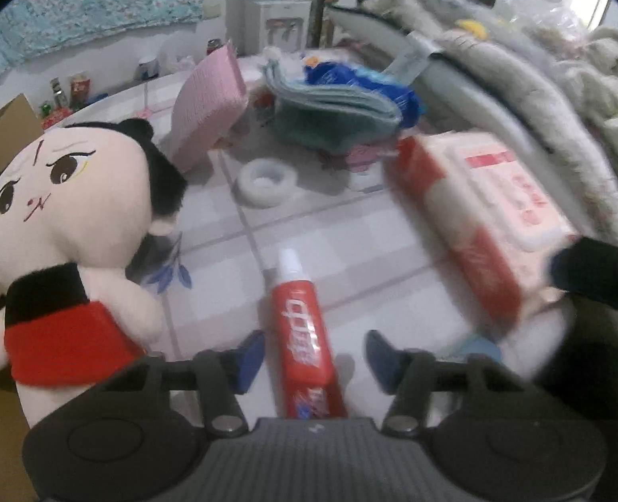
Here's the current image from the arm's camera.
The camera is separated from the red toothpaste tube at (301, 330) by 160 mm.
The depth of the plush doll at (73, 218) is 111 mm.
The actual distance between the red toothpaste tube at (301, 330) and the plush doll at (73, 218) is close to 134 mm.
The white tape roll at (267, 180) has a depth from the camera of 256 mm.
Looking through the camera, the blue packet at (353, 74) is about 273 mm away.
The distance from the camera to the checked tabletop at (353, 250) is 228 mm.
